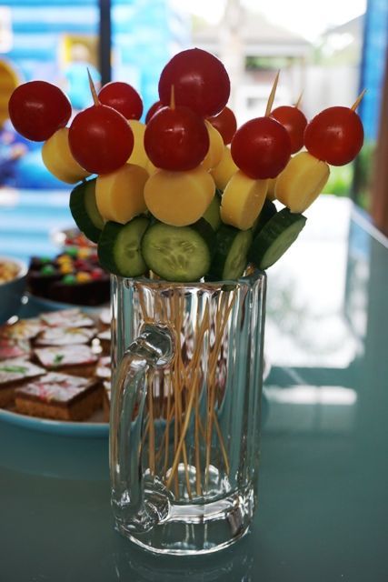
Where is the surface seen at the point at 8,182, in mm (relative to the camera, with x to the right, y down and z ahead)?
(-1597, -935, 5867)

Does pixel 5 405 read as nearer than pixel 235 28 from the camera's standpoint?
Yes

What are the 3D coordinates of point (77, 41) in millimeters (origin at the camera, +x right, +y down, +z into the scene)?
(-973, -2087, 5699)

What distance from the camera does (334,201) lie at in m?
2.35

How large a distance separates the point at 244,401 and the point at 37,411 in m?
0.27

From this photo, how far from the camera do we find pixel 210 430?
1.80 ft

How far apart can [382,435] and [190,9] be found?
653 cm

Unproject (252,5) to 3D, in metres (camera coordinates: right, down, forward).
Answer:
(0.80, -3.89, 9.31)

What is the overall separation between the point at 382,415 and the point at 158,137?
49cm

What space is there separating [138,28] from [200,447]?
5506 mm

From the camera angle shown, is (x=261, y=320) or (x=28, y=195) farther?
(x=28, y=195)

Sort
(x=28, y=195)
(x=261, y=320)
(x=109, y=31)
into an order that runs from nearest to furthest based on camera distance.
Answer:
(x=261, y=320)
(x=28, y=195)
(x=109, y=31)

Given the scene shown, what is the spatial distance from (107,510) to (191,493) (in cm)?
9

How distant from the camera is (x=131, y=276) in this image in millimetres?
511

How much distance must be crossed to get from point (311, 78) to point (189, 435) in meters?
7.59

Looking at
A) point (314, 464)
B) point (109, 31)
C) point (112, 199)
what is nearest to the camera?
point (112, 199)

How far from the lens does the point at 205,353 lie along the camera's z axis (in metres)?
0.53

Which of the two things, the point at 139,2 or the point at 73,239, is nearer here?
the point at 73,239

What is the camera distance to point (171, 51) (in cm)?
586

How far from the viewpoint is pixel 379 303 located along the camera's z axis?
120 cm

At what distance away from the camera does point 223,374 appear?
546 mm

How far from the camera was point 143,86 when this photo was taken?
561cm

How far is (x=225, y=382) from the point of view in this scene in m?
0.55
